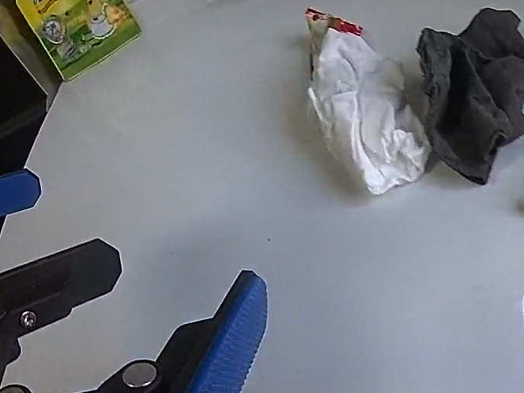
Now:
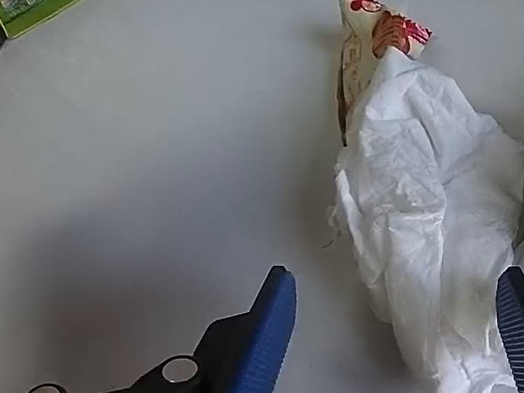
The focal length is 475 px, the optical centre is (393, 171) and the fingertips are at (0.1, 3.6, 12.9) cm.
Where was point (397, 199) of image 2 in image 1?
[335, 90]
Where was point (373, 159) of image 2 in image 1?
[324, 79]
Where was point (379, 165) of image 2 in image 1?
[327, 80]
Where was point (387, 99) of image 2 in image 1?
[328, 51]
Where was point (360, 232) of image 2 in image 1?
[321, 111]
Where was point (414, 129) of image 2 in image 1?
[343, 62]
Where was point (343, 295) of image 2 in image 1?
[318, 157]
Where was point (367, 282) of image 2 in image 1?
[325, 133]
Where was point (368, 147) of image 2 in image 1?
[322, 74]
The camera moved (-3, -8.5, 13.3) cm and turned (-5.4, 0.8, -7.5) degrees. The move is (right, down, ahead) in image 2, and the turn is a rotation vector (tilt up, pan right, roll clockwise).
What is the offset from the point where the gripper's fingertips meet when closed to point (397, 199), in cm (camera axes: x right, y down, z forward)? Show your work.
Same point in image 1: (335, 90)
Lens distortion: small
Without the rotation = (335, 90) rotated by (5.4, -0.8, 7.5) degrees = (341, 35)
Shift in y = 35 − 199 = -164 px
Pixels from centre = 35 − 171 = -136 px
Depth = (focal length × move down − pixels from centre × move ahead) / shift = (475 × (-8.5) − (-136) × 13.3) / (-164) = (-4037.5 − (-1808.8)) / (-164) = -2228.7 / (-164) = 13.6 cm
Right of the camera = (x − centre x) × depth / focal length = (397 − 393) × 13.6 / 475 = 0.1 cm
Down from the camera = (y − centre y) × depth / focal length = (199 − 171) × 13.6 / 475 = 0.8 cm
From the fingertips = (right, down, depth) − fingertips = (0.1, 0.8, 13.6) − (0.1, 3.6, 12.9) = (0.0, -2.8, 0.7) cm
Between the fingers? no
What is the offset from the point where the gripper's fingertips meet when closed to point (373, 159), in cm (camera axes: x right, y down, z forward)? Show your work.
Same point in image 1: (324, 79)
Lens distortion: small
Without the rotation = (324, 79) rotated by (5.4, -0.8, 7.5) degrees = (331, 22)
Shift in y = 22 − 159 = -137 px
Pixels from centre = 22 − 171 = -149 px
Depth = (focal length × move down − pixels from centre × move ahead) / shift = (475 × (-8.5) − (-149) × 13.3) / (-137) = (-4037.5 − (-1981.7)) / (-137) = -2055.8 / (-137) = 15.0 cm
Right of the camera = (x − centre x) × depth / focal length = (373 − 393) × 15.0 / 475 = -0.6 cm
Down from the camera = (y − centre y) × depth / focal length = (159 − 171) × 15.0 / 475 = -0.4 cm
From the fingertips = (right, down, depth) − fingertips = (-0.6, -0.4, 15.0) − (0.1, 3.6, 12.9) = (-0.7, -4.0, 2.1) cm
Between the fingers? no
